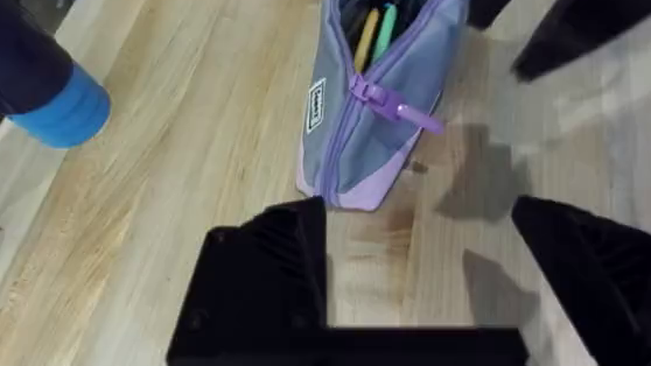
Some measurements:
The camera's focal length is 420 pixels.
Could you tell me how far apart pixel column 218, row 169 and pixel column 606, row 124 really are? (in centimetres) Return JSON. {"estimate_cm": 32.1}
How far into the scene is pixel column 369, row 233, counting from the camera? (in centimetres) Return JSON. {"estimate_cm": 32.7}
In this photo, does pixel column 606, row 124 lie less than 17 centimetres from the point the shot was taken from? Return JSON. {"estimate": false}
